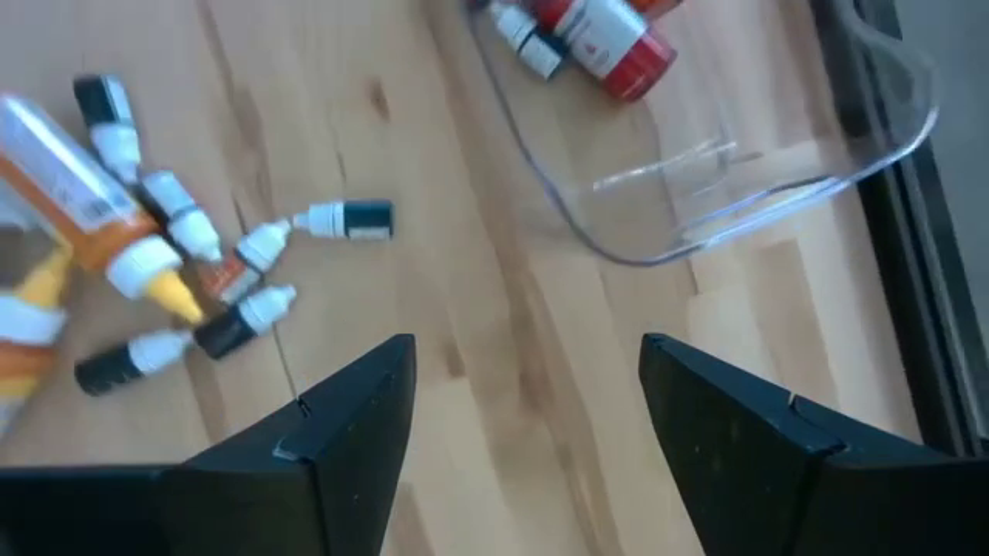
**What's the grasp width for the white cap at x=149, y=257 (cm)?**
1.6

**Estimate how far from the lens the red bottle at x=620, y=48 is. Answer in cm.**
25.7

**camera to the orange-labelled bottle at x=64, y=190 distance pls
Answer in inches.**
8.2

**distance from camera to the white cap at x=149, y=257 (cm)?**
22.1

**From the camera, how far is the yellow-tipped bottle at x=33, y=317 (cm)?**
21.3

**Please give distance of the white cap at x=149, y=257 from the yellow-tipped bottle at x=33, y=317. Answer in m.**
0.052

